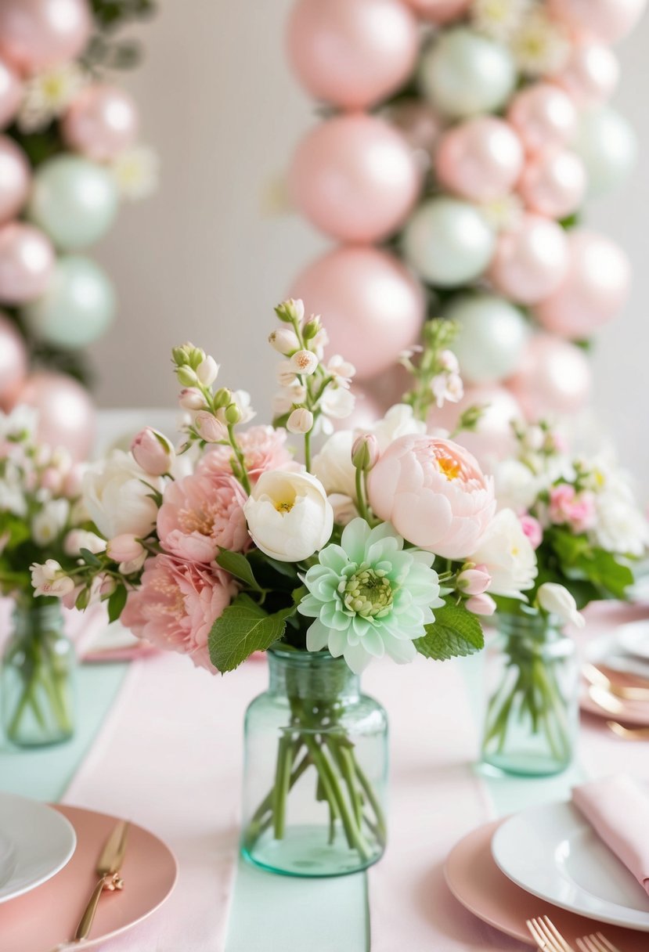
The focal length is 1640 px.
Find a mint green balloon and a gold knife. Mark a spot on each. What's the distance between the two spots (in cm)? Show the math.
Mint green balloon: at (72, 201), depth ≈ 293.7 cm
Gold knife: at (106, 875), depth ≈ 118.3 cm
Difference across the image ≈ 83.5 cm
Depth difference = 293.7 - 118.3 = 175.4 cm
Total distance = √(difference across the image² + depth difference²) = √(83.5² + 175.4²) = 194.3 cm
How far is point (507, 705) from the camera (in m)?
1.465
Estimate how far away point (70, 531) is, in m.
1.516
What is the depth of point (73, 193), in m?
2.935
